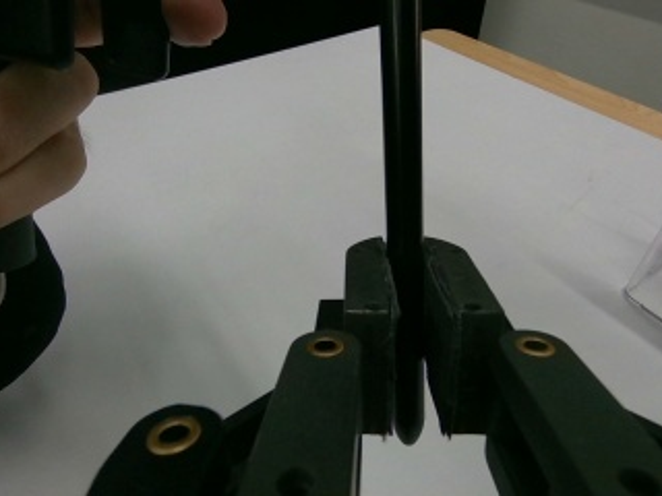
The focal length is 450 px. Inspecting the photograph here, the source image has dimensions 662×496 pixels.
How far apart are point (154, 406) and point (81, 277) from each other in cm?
10.1

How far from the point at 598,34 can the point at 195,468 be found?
62.96 inches

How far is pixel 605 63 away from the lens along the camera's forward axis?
1.283 meters

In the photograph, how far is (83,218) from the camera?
0.304m

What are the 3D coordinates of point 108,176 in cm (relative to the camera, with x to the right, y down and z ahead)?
(-16.1, -5.2, 33.9)

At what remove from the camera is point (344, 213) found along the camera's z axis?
29.9cm

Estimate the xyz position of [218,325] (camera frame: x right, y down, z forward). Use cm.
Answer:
(-5.8, 4.0, 23.8)

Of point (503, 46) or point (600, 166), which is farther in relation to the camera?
point (503, 46)

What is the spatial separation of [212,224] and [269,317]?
0.290 ft

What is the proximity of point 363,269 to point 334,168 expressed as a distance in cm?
25.8

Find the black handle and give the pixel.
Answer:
(402, 156)

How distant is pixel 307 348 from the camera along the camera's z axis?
0.230ft

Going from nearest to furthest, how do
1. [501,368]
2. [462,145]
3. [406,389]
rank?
1. [501,368]
2. [406,389]
3. [462,145]

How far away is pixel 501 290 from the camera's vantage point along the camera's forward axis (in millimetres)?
245

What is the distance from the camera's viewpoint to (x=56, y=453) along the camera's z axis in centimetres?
19.3

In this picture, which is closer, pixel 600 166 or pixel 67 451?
pixel 67 451

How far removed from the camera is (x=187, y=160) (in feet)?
1.153

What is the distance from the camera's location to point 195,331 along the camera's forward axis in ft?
0.772
